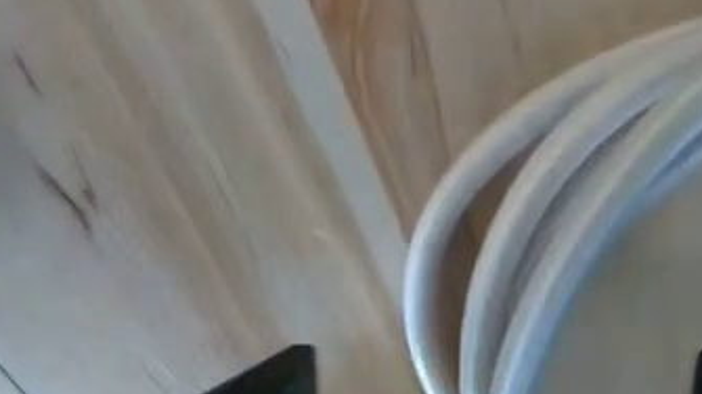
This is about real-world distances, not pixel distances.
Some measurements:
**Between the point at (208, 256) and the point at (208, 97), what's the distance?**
About 2.9 centimetres, straight-line.

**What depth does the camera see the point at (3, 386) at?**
The point at (3, 386) sits about 14.0 centimetres away.

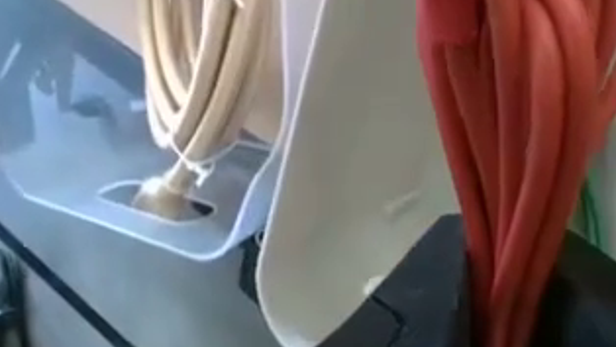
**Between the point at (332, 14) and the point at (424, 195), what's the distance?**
About 10.0 centimetres, straight-line.

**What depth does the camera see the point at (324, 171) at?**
The point at (324, 171) sits about 21.0 centimetres away.

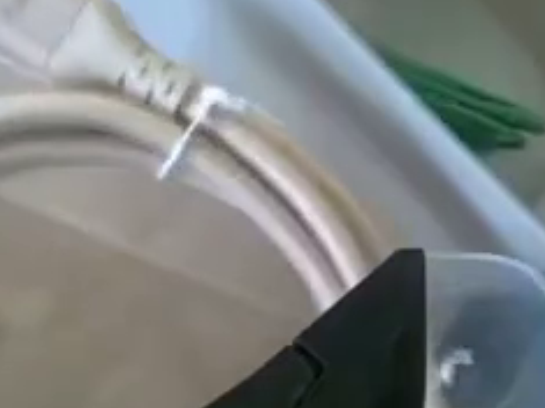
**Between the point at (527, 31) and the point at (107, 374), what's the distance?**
About 20.5 centimetres, straight-line.

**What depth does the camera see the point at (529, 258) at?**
The point at (529, 258) sits about 18.8 centimetres away.

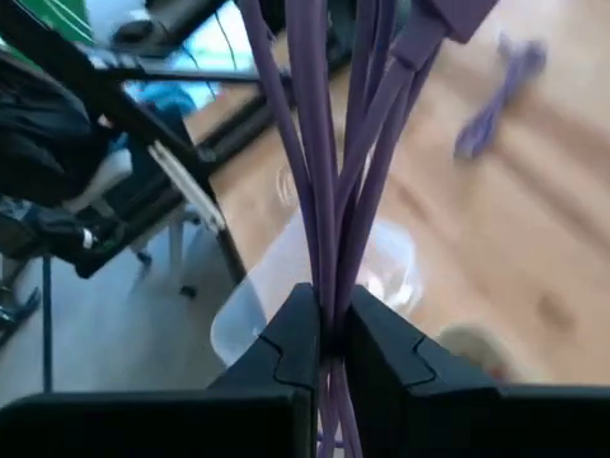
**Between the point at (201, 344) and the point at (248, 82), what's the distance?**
About 130.5 centimetres, straight-line.

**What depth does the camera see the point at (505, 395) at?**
The point at (505, 395) sits about 3.6 centimetres away.

